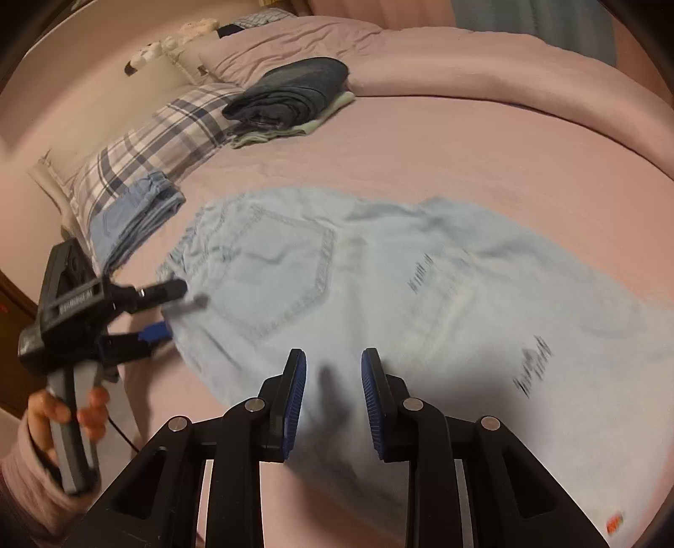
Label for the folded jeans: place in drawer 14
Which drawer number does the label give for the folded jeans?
Drawer 14
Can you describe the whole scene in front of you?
A light blue denim garment is spread out on a bed with pink bedding, with folded clothes and pillows farther back. Your gripper's two black fingers are at the bottom of the view. On the left, a hand holds another black gripper near the garment.
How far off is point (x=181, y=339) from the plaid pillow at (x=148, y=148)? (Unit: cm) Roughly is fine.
About 58 centimeters
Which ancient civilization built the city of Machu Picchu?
Machu Picchu was built by the Inca civilization.
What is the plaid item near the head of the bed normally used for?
Resting your head on
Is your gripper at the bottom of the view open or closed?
Open
